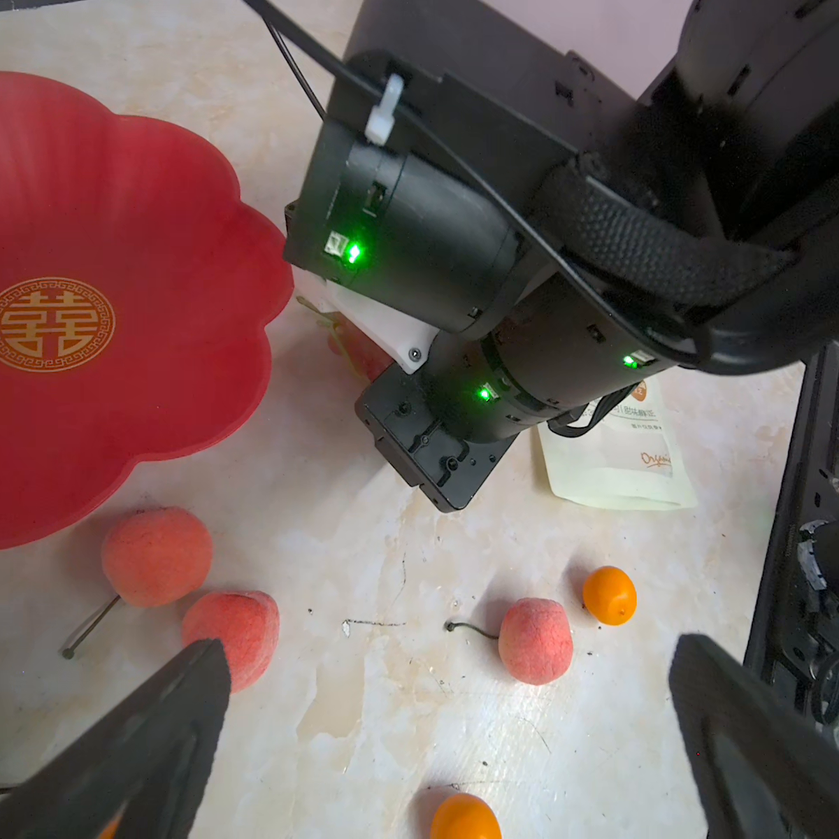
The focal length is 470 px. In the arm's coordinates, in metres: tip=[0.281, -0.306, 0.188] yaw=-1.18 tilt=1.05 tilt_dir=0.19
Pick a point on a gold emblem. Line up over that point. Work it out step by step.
Gold emblem: at (49, 321)
Spot straight below the gripper: (323, 693)
Offset right in the image: about -0.173 m
Offset up in the image: about 0.168 m
Image right, in the arm's axes = (cos(yaw), sin(yaw)) = (cos(-1.18), sin(-1.18)) = (0.381, -0.925)
Image up, in the arm's axes = (-sin(yaw), cos(yaw)) = (0.925, 0.381)
Move = offset right * image right + offset up * image up = -0.173 * (0.381, -0.925) + 0.168 * (0.925, 0.381) = (0.089, 0.224) m
New position = tip + move = (0.281, -0.306) + (0.089, 0.224) = (0.370, -0.082) m
Length of the move = sqrt(0.089^2 + 0.224^2) = 0.241 m
Lined up already (within 0.02 m)? 0.241 >= 0.02, so no
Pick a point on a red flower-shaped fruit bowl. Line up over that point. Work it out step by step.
Red flower-shaped fruit bowl: at (30, 281)
Spot straight below the gripper: (323, 693)
Offset right in the image: about -0.190 m
Offset up in the image: about 0.190 m
Image right, in the arm's axes = (cos(yaw), sin(yaw)) = (cos(-1.18), sin(-1.18)) = (0.381, -0.925)
Image up, in the arm's axes = (-sin(yaw), cos(yaw)) = (0.925, 0.381)
Move = offset right * image right + offset up * image up = -0.190 * (0.381, -0.925) + 0.190 * (0.925, 0.381) = (0.103, 0.248) m
New position = tip + move = (0.281, -0.306) + (0.103, 0.248) = (0.384, -0.058) m
Length of the move = sqrt(0.103^2 + 0.248^2) = 0.269 m
Lined up already (within 0.02 m)? 0.269 >= 0.02, so no
